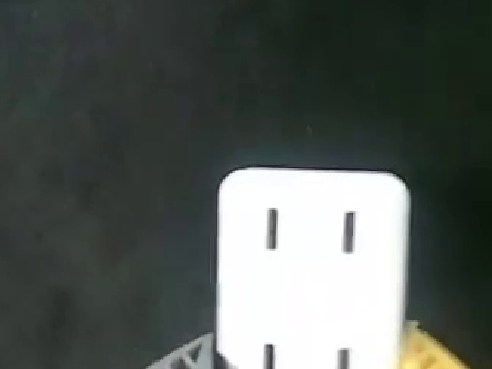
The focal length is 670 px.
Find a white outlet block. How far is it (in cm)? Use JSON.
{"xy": [313, 241], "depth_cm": 11.3}
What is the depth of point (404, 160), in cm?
13.7
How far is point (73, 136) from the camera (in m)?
0.14
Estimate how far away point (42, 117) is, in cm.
14.3
